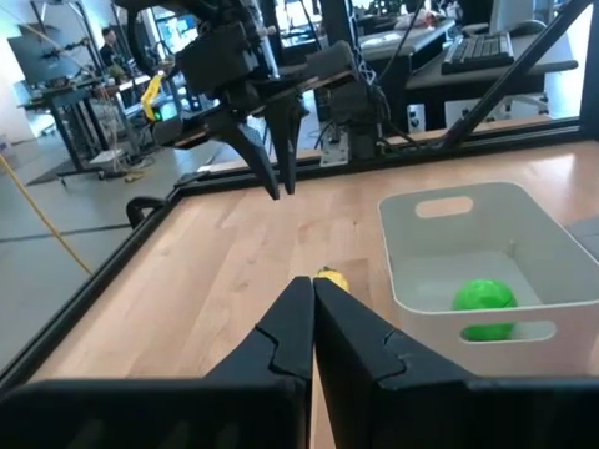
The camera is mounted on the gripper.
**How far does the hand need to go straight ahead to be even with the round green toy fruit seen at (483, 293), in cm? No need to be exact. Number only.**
18

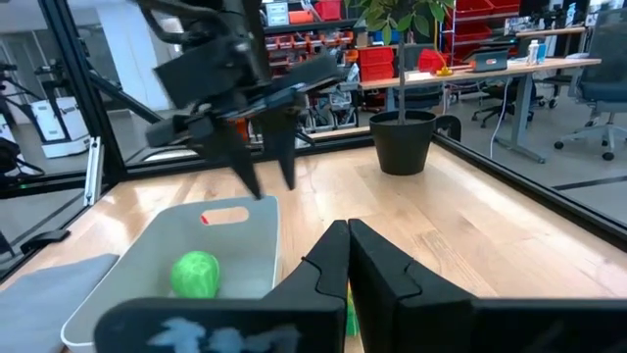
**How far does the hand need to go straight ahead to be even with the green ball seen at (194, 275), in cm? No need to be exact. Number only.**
16

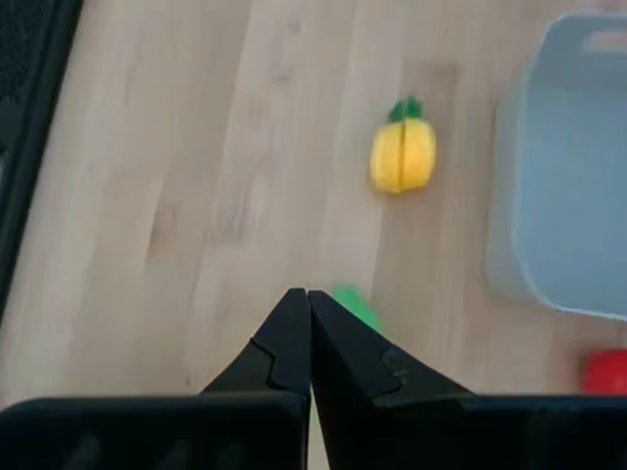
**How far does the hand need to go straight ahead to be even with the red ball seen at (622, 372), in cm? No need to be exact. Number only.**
14

